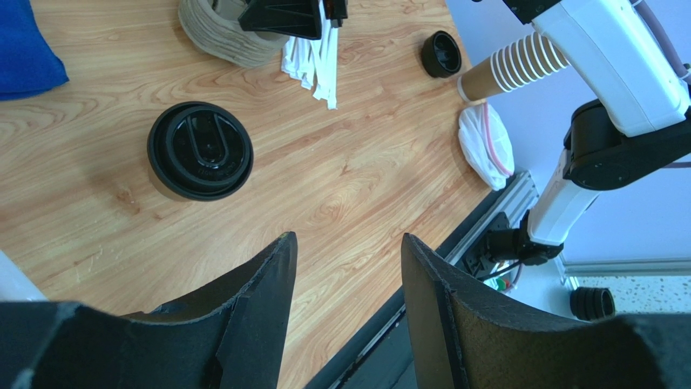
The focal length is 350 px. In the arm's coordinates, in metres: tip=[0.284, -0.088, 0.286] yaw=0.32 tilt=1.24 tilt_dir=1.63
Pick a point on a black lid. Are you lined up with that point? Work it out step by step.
Black lid: pixel (200, 145)
Spot straight below the gripper: (188, 273)
Offset right in the image ≈ -0.027 m (measured in the arm's xy plane; from this camera angle, the point appears right of the landing spot)
Offset up in the image ≈ 0.101 m
Image right, in the arm's axes = (cos(yaw), sin(yaw)) = (cos(0.32), sin(0.32)) = (0.949, 0.315)
Image up, in the arm's axes = (-sin(yaw), cos(yaw)) = (-0.315, 0.949)
Move = offset right * image right + offset up * image up = -0.027 * (0.949, 0.315) + 0.101 * (-0.315, 0.949) = (-0.057, 0.087) m
Goal = tip + move = (0.284, -0.088) + (-0.057, 0.087) = (0.227, -0.001) m
Length of the move = sqrt((-0.057)^2 + 0.087^2) = 0.104 m
Lined up (within 0.02 m)? 0.104 >= 0.02, so no
